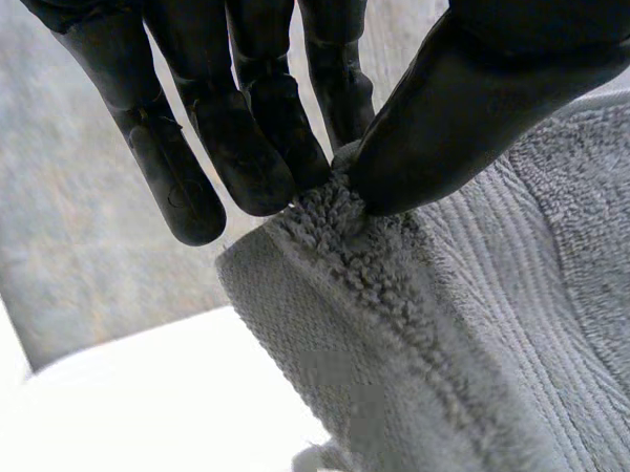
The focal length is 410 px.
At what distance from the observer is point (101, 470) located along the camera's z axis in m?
0.308

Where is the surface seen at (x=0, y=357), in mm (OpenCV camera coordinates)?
(-357, 138, 467)

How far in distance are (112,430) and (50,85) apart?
406 mm

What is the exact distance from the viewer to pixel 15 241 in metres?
0.512

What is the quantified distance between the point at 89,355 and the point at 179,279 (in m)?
0.146

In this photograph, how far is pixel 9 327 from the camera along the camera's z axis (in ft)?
1.649

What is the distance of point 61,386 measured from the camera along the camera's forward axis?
1.514ft

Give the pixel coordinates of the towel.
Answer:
[422, 338]

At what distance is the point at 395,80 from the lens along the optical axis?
2.009 feet

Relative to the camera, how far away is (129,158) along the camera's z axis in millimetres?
533

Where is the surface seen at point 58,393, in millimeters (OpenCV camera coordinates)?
(-280, 172, 446)

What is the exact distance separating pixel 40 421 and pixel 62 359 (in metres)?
0.156

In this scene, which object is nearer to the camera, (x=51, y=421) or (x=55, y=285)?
(x=51, y=421)

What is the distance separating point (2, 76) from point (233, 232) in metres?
0.327

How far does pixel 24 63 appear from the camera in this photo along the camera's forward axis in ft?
1.596

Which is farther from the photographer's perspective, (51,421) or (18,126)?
(18,126)

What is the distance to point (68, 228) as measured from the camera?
52.6 centimetres
